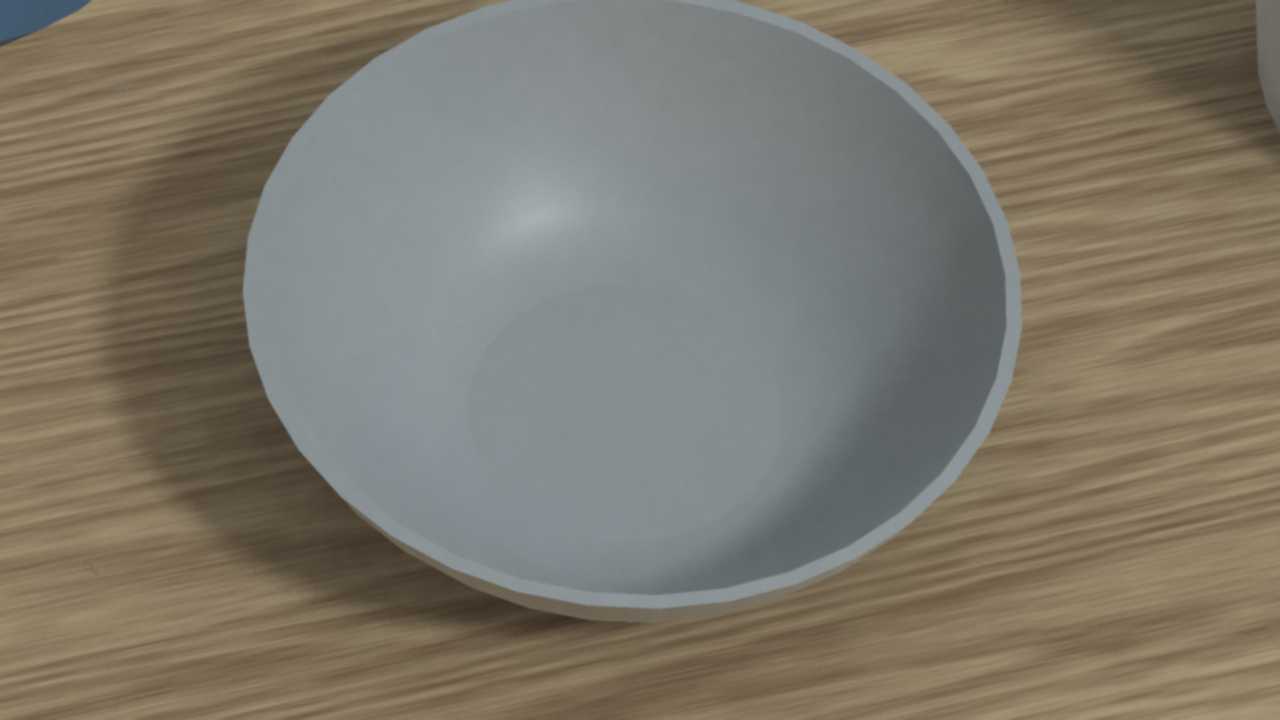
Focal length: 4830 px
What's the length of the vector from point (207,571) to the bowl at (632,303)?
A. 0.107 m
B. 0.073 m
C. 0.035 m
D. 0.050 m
A
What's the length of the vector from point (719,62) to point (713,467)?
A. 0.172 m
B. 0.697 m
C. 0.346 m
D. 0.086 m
D
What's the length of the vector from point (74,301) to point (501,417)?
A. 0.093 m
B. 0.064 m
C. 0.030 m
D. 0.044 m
A
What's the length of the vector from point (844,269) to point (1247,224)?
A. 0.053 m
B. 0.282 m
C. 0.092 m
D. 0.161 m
C
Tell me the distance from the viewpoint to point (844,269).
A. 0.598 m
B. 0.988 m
B
